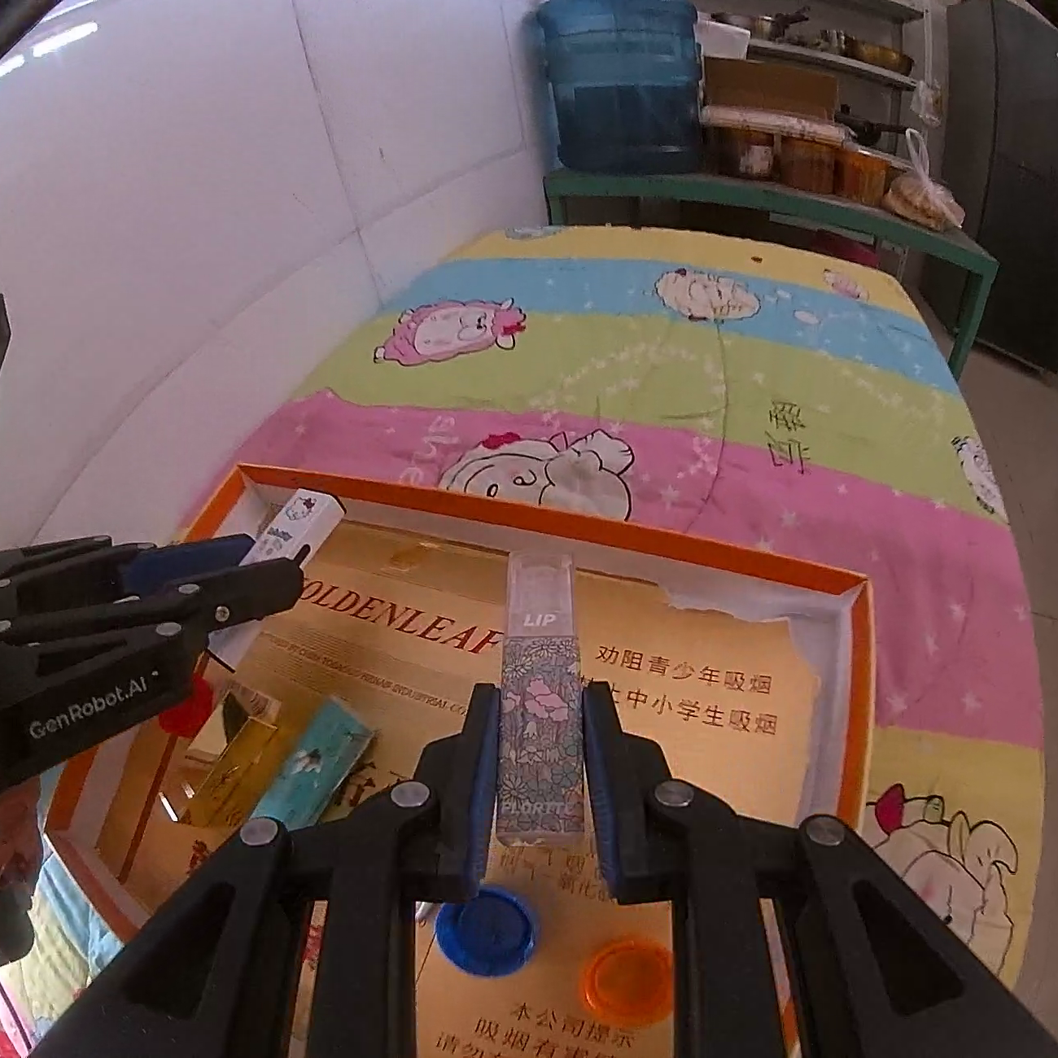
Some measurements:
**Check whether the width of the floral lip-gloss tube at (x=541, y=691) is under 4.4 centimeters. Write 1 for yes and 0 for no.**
1

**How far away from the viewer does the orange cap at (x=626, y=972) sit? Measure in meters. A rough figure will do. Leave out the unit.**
0.11

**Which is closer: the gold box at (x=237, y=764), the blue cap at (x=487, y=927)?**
blue cap

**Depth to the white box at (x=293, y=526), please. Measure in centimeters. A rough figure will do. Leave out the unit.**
18

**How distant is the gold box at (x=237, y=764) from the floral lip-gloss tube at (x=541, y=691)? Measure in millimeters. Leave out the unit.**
134

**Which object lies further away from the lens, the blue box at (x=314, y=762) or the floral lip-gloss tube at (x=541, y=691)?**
blue box

